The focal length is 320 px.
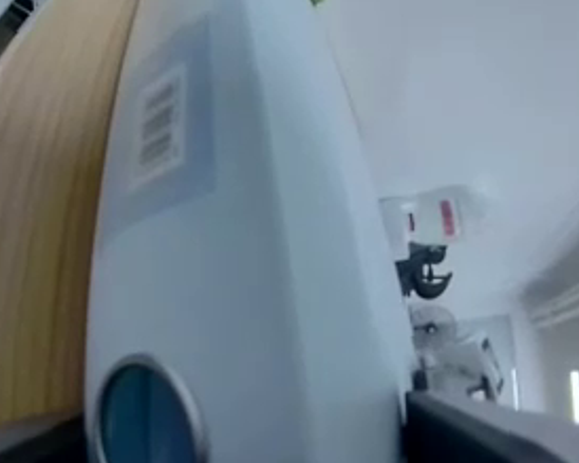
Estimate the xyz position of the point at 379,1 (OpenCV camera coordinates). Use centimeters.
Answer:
(25.8, -62.9, 77.4)

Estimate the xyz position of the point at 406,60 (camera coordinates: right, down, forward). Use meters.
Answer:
(0.385, -0.549, 0.955)

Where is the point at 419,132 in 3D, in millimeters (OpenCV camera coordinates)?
(536, -408, 1267)

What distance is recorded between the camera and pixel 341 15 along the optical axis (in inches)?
32.01

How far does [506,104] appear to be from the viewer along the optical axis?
3.641ft

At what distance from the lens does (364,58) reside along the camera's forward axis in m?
0.95

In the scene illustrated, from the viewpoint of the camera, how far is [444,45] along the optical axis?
2.945 feet

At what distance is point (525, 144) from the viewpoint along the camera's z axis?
1321 millimetres

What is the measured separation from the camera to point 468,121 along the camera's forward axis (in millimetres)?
1208

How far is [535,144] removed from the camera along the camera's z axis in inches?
51.92

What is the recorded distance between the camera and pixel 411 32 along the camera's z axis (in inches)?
34.01

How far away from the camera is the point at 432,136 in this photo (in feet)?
4.22
